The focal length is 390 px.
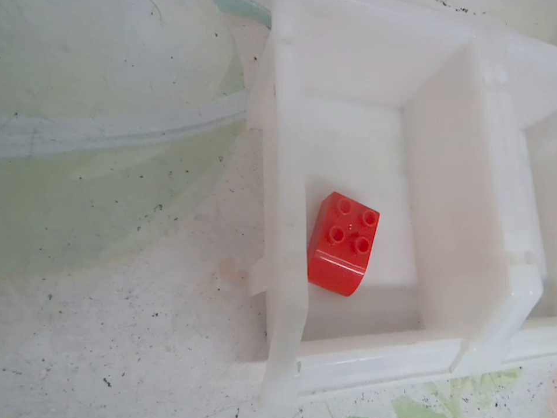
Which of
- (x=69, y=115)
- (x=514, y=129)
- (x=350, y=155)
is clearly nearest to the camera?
(x=514, y=129)

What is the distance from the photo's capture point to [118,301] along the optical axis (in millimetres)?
202

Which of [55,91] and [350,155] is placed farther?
[350,155]

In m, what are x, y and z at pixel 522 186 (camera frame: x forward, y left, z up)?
(0.182, -0.125, 0.011)

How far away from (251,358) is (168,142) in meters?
0.12

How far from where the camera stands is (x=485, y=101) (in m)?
0.20

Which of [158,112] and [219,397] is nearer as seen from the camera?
[219,397]

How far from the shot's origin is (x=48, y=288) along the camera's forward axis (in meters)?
0.20

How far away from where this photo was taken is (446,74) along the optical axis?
223mm

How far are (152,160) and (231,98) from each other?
0.06 metres

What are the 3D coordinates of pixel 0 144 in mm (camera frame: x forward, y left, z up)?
(210, 122, 26)

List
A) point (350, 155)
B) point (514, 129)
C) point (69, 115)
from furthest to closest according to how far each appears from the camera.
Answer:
1. point (350, 155)
2. point (69, 115)
3. point (514, 129)

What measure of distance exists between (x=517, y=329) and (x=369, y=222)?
0.10m

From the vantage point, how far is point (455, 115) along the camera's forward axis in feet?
0.70

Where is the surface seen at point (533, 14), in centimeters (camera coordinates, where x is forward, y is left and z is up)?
(33.8, -23.9, 17.2)

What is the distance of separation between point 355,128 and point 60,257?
172 millimetres

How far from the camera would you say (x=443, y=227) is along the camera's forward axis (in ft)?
0.72

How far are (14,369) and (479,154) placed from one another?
234 millimetres

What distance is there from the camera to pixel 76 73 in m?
0.23

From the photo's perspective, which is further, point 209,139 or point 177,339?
point 209,139

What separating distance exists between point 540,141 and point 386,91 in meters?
0.14

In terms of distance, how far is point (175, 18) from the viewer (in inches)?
9.75

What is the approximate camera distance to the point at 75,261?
0.20 meters
